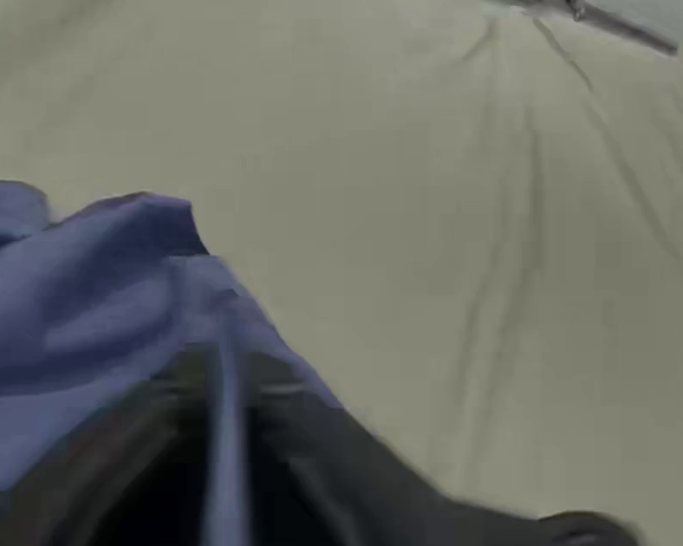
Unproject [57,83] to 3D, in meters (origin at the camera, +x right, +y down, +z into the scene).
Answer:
(-0.212, -0.135, 0.306)

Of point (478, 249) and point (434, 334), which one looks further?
point (478, 249)

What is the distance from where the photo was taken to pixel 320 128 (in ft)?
1.159

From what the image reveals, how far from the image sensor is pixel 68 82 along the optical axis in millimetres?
309

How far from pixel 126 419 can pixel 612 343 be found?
30.1 centimetres

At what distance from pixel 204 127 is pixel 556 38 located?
1.848 feet

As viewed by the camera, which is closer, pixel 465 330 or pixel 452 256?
pixel 465 330

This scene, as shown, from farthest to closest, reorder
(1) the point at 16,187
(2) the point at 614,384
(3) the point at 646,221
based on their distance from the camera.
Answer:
(3) the point at 646,221 → (2) the point at 614,384 → (1) the point at 16,187

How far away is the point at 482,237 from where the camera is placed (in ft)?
1.066

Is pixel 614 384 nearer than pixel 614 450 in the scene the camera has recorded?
No

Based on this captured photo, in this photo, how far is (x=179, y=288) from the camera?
0.197m

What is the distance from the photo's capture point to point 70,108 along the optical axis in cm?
29.3

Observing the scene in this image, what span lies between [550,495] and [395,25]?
1.584 ft

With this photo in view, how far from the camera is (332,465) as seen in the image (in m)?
0.077

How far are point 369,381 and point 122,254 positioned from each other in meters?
0.129

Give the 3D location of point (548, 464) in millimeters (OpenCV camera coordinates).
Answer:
(107, 101, 236)

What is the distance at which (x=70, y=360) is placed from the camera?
0.542ft

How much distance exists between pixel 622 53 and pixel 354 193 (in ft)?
2.103

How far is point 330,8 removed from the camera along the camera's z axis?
50.4 centimetres

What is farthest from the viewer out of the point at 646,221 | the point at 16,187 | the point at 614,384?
the point at 646,221

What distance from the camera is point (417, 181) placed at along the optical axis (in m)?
0.343

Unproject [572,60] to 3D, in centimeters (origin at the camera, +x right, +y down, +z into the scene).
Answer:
(32.3, -25.8, 58.4)

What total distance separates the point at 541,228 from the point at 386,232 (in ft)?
0.410
